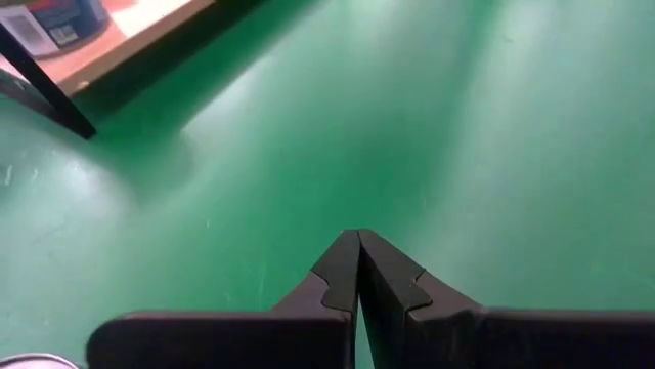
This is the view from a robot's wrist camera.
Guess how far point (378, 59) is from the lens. 28.7 centimetres
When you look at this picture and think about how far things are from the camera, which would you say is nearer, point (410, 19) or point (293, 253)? Point (293, 253)
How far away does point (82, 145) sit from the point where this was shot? 25.1 centimetres
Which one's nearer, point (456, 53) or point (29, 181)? Point (29, 181)
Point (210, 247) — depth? 19.1 centimetres
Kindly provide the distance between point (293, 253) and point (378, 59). 19.0 centimetres
